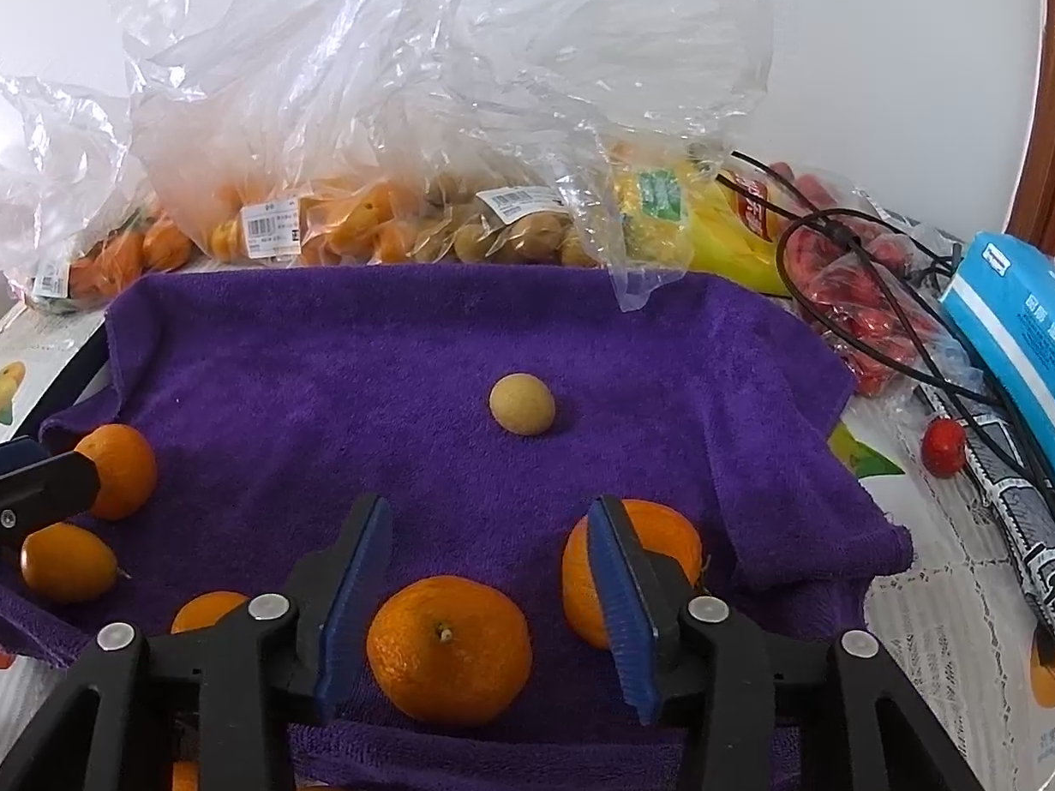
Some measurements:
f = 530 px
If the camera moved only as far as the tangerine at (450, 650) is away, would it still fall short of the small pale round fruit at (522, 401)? Yes.
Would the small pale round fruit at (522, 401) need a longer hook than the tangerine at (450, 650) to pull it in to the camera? Yes.
